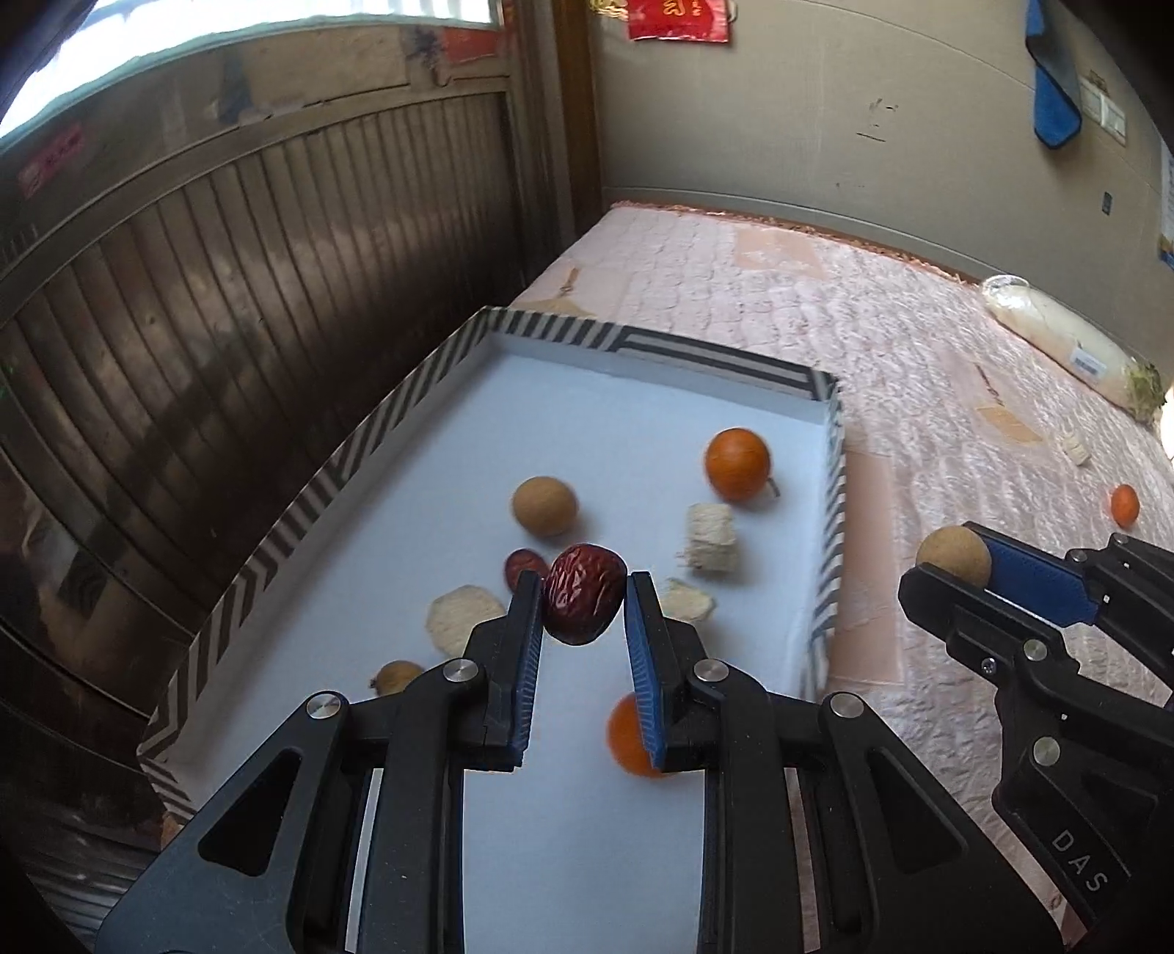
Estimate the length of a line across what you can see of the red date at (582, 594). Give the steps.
True size ~ 2.8 cm
Opposite edges: (570, 645), (595, 545)
Apparent size = sqrt((595 - 570)**2 + (645 - 545)**2) = 103 px
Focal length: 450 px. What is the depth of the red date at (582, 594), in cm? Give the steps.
Depth = focal length * true size / apparent size = 450 * 2.8 / 103 = 12.2 cm
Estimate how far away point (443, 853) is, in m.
0.04
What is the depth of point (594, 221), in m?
0.71
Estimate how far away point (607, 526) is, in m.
0.20
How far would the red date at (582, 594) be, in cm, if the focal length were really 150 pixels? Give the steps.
Depth = focal length * true size / apparent size = 150 * 2.8 / 103 = 4.1 cm
